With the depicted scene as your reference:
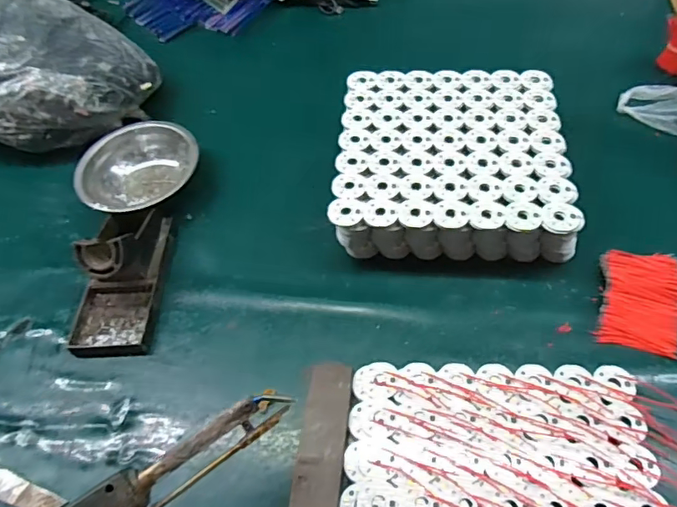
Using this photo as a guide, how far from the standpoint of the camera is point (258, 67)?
70.5 cm

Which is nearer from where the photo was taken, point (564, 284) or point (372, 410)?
point (372, 410)

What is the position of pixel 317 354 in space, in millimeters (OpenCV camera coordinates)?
(-17, 88, 457)

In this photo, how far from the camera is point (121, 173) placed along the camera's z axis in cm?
59.7

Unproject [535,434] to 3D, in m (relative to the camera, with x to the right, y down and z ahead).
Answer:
(0.149, 0.136, 0.388)

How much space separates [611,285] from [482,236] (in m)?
0.119

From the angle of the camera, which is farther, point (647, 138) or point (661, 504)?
point (647, 138)

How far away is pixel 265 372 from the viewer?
0.451 m

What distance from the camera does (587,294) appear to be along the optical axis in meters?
0.463

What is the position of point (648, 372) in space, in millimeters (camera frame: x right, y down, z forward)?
(253, 97, 416)

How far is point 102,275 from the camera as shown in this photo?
1.555 ft

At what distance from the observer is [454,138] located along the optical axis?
50.4cm

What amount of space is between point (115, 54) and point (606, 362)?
0.611 metres

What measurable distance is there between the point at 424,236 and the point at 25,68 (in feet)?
1.538

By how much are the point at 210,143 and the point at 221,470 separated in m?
0.376

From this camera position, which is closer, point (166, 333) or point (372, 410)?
point (372, 410)

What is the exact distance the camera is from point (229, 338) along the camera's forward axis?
47.4 centimetres

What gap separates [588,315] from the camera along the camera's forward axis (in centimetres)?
45.0

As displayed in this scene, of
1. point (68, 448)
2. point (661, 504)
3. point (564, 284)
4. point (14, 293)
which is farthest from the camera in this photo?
point (14, 293)

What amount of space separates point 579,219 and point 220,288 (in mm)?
333

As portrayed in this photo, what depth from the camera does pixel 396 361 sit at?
443 millimetres

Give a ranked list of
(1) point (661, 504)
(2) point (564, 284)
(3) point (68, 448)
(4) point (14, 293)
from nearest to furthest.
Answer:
(1) point (661, 504) → (3) point (68, 448) → (2) point (564, 284) → (4) point (14, 293)

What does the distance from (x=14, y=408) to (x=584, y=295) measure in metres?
0.506
